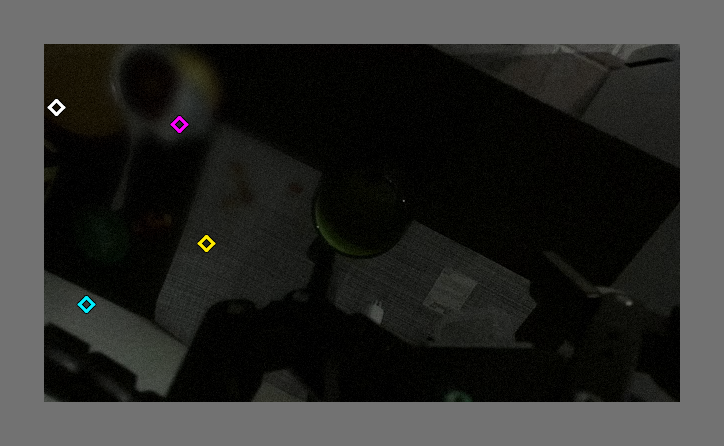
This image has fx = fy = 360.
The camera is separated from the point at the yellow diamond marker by 0.498 meters.
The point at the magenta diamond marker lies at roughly 0.384 meters from the camera.
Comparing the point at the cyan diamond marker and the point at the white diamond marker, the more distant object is the point at the cyan diamond marker.
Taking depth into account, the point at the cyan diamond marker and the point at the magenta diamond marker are 0.362 meters apart.
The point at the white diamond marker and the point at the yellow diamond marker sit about 0.245 meters from each other.
